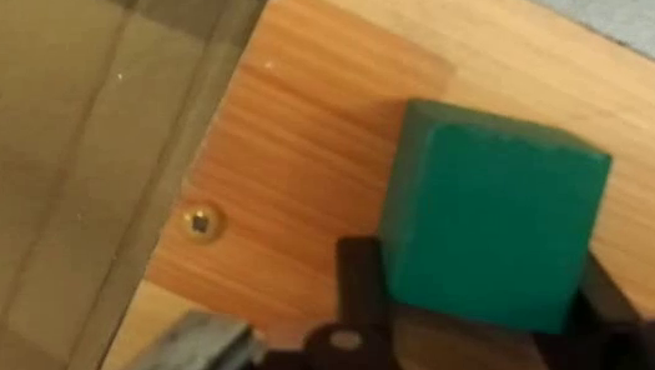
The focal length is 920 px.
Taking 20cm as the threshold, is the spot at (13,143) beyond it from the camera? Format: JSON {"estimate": true}
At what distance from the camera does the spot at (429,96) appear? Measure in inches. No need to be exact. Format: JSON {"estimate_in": 7}
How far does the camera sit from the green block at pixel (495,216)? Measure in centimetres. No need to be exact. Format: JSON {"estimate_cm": 14}
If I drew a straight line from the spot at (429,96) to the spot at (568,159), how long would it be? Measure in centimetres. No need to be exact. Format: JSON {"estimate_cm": 3}
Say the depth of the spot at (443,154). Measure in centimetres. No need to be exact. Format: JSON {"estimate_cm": 14}
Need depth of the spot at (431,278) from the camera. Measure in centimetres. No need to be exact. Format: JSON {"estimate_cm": 15}
